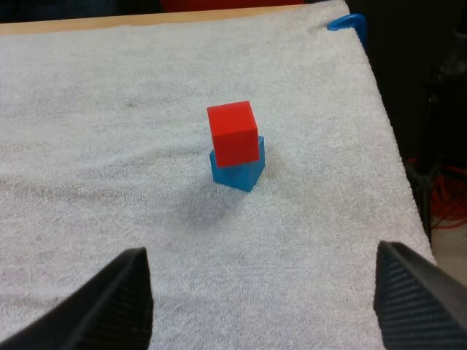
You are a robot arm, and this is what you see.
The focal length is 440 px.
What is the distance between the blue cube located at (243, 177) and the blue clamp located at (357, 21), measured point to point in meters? 0.351 m
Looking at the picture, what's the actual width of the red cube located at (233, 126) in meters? 0.039 m
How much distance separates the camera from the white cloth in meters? 0.497 m
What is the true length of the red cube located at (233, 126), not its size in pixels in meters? 0.055 m
